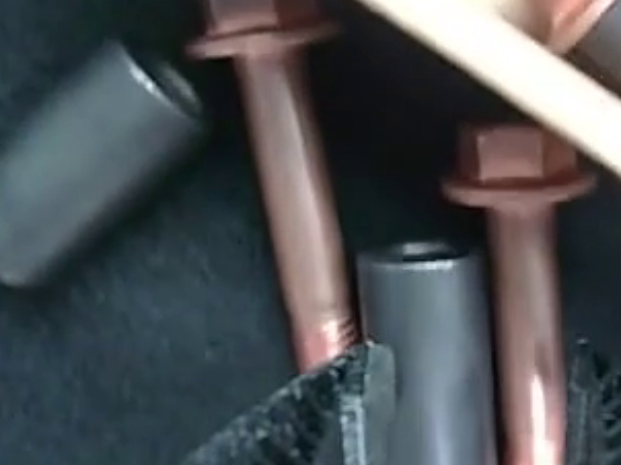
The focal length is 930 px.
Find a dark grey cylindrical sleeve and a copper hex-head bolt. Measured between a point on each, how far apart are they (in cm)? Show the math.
Dark grey cylindrical sleeve: at (122, 120), depth ≈ 13.3 cm
Copper hex-head bolt: at (264, 15), depth ≈ 12.9 cm
Difference across the image ≈ 2.5 cm
Depth difference = 13.3 − 12.9 = 0.4 cm
Distance = √(difference across the image² + depth difference²) = √(2.5² + 0.4²) = 2.5 cm
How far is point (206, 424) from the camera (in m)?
0.153
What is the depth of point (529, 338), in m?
0.130
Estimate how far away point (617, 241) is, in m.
0.144
